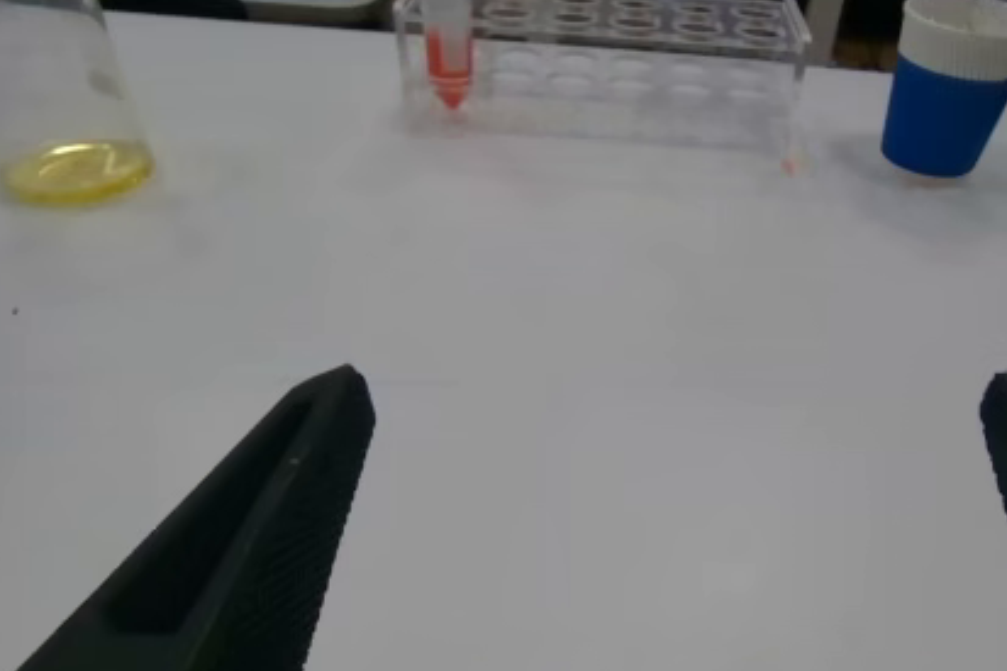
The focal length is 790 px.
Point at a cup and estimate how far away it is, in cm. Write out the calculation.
Position in the image: (961, 67)
Endpoints: (948, 176), (973, 32)
Span in the image = √((973 − 948)² + (176 − 32)²) = 146 px
Real span ≈ 8.3 cm
Depth = focal length × real span / span in the image = 790 × 8.3 / 146 = 44.9 cm
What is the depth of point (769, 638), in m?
0.255
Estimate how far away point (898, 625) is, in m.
0.261
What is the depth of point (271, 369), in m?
0.330
